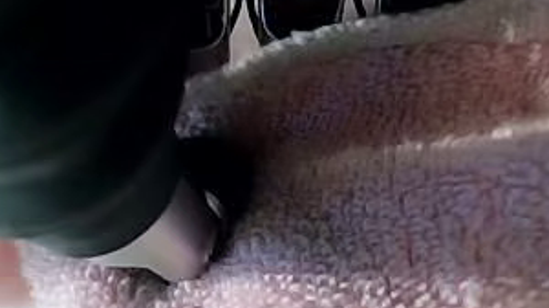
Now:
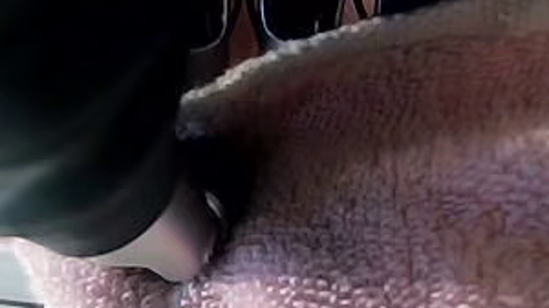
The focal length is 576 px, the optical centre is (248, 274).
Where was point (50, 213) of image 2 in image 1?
on the gripper
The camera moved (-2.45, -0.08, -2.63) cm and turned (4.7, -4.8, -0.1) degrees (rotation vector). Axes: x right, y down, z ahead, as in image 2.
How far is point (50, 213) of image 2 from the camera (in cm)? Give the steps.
Same point in image 1: it moves with the camera, so can't triangulate
Depth by eye: about 8.5 cm
